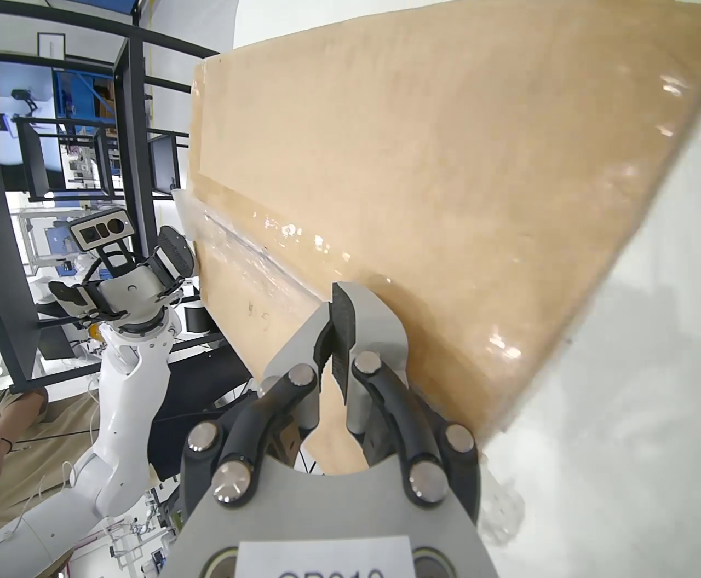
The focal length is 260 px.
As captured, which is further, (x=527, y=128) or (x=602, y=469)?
(x=602, y=469)

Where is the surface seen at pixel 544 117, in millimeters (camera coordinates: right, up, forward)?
(52, 45, 63)

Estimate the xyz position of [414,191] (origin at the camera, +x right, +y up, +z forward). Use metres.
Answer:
(0.025, 0.035, 0.092)

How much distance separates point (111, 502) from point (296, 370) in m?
0.59

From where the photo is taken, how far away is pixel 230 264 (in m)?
0.22

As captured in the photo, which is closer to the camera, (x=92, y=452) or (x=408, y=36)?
(x=408, y=36)

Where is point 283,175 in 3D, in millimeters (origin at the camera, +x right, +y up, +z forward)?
(-32, 63, 143)

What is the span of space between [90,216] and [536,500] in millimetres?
552

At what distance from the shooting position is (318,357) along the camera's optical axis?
9.6 cm

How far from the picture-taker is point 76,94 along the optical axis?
209.3 cm

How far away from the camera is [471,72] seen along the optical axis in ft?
0.24

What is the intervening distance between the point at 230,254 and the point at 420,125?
0.579ft

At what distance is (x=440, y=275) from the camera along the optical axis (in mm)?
91

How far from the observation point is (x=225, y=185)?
7.60 inches

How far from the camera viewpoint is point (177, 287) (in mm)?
307

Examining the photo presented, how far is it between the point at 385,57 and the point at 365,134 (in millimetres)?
27

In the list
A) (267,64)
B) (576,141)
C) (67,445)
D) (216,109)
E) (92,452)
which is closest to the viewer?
(576,141)

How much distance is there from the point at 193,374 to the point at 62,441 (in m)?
0.31

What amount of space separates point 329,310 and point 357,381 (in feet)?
0.12

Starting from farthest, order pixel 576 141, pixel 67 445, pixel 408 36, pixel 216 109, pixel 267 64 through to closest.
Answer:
pixel 67 445, pixel 216 109, pixel 267 64, pixel 408 36, pixel 576 141

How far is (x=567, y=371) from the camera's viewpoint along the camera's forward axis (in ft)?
0.65

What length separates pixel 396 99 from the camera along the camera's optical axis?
90 mm
